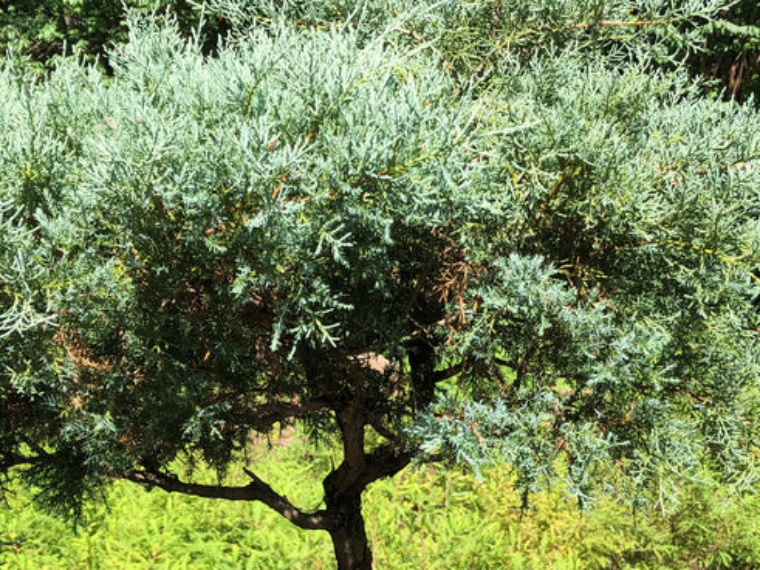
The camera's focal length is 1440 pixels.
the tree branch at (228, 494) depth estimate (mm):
1077
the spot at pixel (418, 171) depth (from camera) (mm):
803
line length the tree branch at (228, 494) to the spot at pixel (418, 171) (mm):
364
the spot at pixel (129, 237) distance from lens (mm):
817
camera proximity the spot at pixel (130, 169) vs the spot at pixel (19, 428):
spot at pixel (130, 169)
